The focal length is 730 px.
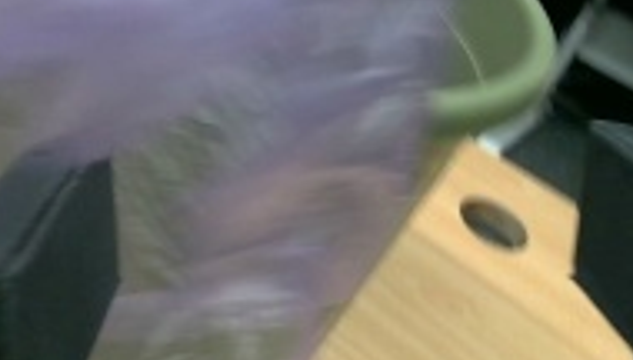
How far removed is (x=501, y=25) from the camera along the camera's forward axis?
0.841 feet

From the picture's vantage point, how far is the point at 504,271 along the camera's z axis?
0.463 m

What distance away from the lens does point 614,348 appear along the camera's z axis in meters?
0.443

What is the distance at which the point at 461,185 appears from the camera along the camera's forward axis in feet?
1.713

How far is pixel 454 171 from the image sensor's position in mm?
533

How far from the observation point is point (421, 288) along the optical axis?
0.425 metres

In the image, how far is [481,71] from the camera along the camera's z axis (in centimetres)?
26.3

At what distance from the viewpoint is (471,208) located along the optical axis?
50.5 cm

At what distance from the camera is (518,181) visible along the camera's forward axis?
1.825 ft
